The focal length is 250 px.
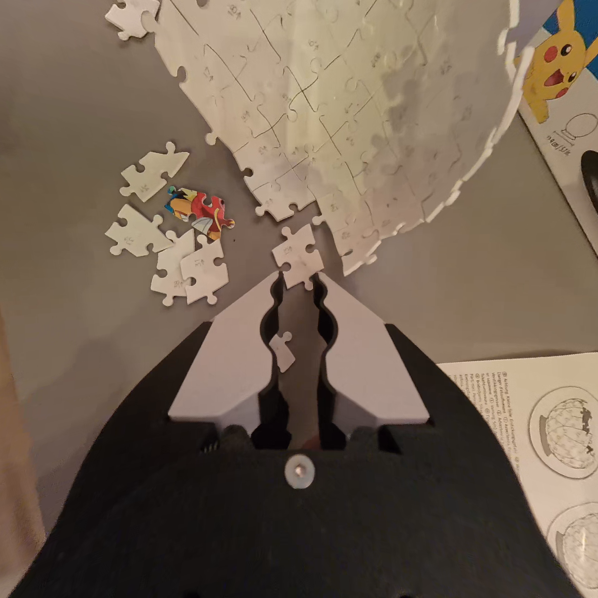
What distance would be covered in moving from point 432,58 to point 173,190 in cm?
14.4

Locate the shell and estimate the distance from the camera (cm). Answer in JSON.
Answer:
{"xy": [356, 113], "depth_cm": 12.7}

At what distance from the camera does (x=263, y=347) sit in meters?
0.08

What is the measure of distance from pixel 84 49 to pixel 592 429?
15.47 inches

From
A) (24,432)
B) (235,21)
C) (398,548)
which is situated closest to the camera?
(398,548)

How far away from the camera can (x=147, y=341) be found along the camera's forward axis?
0.499 ft

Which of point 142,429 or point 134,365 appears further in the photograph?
point 134,365

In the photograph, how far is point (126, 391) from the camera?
0.15 m

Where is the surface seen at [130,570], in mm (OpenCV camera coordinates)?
(-26, 41, 38)

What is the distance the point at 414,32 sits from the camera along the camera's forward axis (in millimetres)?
94

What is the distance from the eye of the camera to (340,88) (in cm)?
12.5

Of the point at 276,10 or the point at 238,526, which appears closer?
the point at 238,526

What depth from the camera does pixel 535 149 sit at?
0.522ft

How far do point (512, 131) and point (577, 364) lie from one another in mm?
149

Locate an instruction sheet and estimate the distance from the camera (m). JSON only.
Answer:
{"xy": [533, 437], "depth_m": 0.147}

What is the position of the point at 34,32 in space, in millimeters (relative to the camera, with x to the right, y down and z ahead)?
(-173, -174, 164)

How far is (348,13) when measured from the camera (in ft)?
0.35

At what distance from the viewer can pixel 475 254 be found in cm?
15.5

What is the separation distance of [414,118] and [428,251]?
0.247 ft
